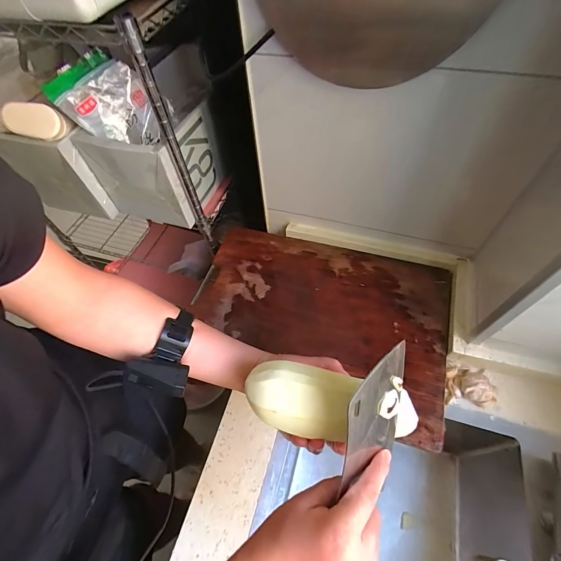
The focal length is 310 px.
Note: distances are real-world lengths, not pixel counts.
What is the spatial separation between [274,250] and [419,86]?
395 millimetres

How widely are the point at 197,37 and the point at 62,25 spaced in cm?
22.0

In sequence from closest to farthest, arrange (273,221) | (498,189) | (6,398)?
(6,398) → (498,189) → (273,221)

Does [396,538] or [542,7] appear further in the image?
[396,538]

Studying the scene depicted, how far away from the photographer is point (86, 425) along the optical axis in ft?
1.045

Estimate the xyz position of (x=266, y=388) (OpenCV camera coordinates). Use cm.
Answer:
(-1.5, 11.6, 32.8)

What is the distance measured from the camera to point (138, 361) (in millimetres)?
350

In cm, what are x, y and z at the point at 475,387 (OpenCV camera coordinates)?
(31.8, 17.4, 49.8)

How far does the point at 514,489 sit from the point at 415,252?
0.477 metres

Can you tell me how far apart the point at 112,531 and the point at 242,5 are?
27.48 inches

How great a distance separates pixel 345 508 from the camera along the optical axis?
0.857 ft

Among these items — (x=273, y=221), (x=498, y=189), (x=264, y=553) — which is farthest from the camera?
(x=273, y=221)

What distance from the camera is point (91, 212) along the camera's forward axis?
65.4cm

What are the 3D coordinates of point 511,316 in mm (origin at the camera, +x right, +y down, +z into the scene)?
(328, 52, 433)

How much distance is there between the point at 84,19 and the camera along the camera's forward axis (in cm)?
35.5

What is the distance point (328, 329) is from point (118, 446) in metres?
0.372

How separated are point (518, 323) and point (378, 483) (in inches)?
12.93

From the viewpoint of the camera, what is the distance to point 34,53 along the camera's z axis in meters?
0.630

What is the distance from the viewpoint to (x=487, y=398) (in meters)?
0.498

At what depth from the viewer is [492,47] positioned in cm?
52.6

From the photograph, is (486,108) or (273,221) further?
(273,221)

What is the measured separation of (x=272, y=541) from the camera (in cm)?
26.5

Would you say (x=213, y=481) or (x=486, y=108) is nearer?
(x=486, y=108)
